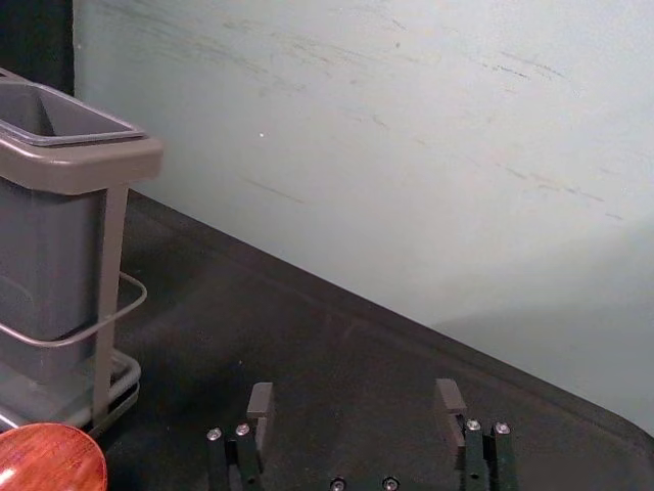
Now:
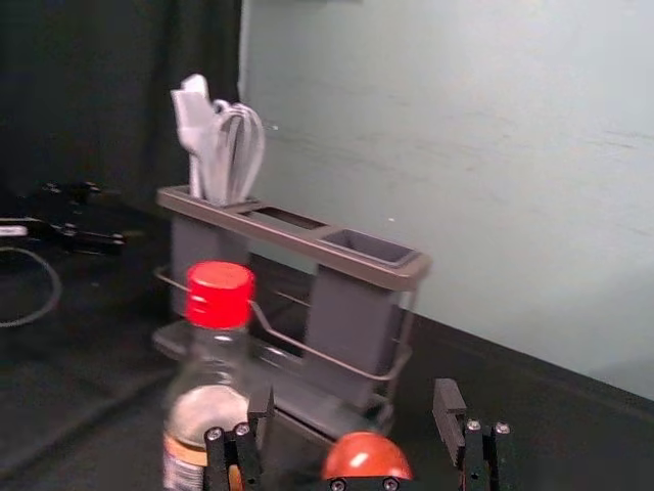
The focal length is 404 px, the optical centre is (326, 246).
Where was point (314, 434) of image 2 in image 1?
out of view
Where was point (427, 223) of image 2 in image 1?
[301, 144]
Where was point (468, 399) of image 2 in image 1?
[279, 359]
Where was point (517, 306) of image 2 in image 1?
[389, 246]
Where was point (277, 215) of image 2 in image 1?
out of view
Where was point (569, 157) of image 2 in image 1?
[461, 79]
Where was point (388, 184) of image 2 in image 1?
[260, 90]
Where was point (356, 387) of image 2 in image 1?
[30, 358]
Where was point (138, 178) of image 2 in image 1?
out of view
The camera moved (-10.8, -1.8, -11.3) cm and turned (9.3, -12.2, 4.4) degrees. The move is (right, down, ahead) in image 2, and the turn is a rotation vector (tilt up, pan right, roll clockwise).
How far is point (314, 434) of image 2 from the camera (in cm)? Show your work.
In image 1: out of view, so can't triangulate
Depth by eye ~ 31.9 cm
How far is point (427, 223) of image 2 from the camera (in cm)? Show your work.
In image 1: (301, 144)
Lens distortion: small
Without the rotation = (301, 144) rotated by (-9.3, 12.2, -4.4) degrees = (382, 210)
Shift in x = 382 - 427 = -45 px
Pixels from centre = 382 - 326 = 56 px
Depth = (focal length * move right - pixels from centre * move ahead) / shift = (404 * (-10.8) - 56 * (-11.3)) / (-45) = (-4363.2 - (-632.8)) / (-45) = -3730.4 / (-45) = 82.9 cm
